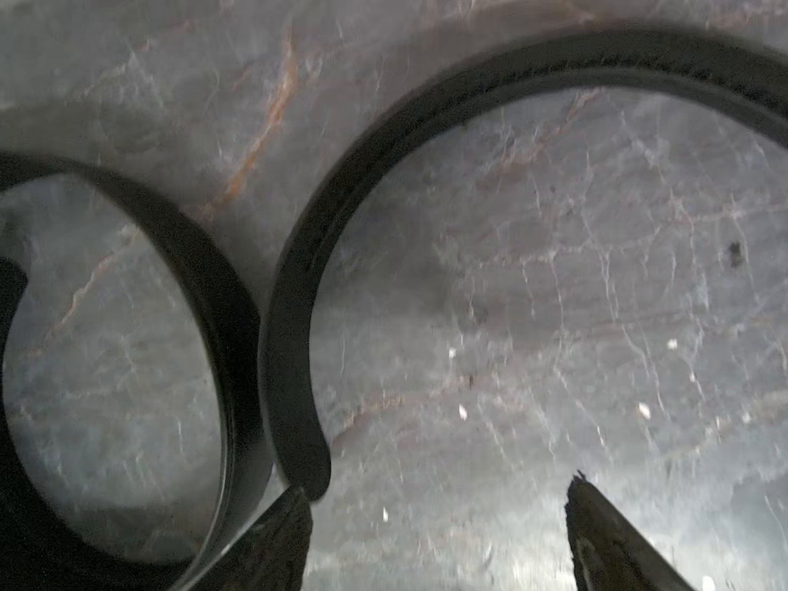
| required lateral move for the coiled black belt at [761, 87] | Right. |
| camera-to-coiled black belt at [761, 87] distance | 122 mm. |
